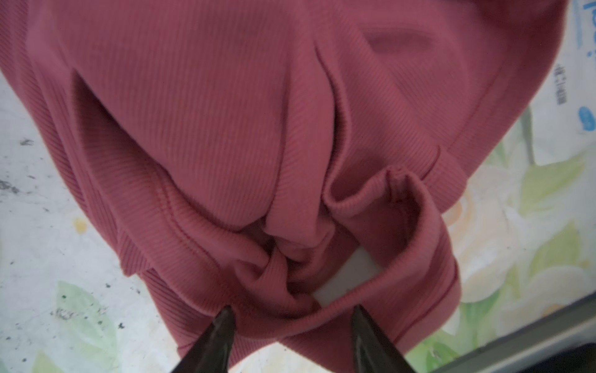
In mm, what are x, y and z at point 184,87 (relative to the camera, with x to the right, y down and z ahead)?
(-32, -30, 62)

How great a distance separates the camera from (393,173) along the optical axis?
0.087 m

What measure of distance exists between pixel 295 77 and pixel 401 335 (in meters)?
0.108

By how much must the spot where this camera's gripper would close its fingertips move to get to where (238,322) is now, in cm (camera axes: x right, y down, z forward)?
(-2.4, 0.3, 0.1)

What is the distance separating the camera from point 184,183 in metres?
0.074

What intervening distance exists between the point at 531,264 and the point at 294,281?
0.140 meters

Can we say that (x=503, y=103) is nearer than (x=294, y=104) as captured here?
No

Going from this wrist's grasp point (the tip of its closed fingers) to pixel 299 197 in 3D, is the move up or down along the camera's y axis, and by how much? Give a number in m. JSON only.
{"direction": "up", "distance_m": 0.050}

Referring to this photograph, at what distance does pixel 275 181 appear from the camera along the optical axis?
0.257 feet

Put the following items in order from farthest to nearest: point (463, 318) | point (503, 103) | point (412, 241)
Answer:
point (463, 318), point (503, 103), point (412, 241)

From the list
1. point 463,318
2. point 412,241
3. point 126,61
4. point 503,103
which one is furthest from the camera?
point 463,318

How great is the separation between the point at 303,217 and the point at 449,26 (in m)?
0.110

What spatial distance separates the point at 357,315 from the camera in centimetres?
8.3

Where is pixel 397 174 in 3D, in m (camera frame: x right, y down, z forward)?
(0.044, -0.008, 0.086)

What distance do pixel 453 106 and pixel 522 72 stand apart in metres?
0.029

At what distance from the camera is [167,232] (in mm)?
77

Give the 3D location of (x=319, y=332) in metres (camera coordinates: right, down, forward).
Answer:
(0.013, 0.059, 0.098)

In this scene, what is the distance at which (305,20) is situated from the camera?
6.5 centimetres

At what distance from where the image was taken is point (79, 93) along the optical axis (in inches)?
2.59

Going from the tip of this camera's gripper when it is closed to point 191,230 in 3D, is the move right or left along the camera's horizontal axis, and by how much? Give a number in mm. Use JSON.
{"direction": "left", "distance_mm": 37}

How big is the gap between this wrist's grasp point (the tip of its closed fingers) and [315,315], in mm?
12

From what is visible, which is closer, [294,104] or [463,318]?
[294,104]

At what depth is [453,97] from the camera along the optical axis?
0.347 feet

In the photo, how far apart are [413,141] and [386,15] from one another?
0.054m

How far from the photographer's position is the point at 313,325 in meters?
0.091

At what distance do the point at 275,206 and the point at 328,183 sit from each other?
0.024 meters
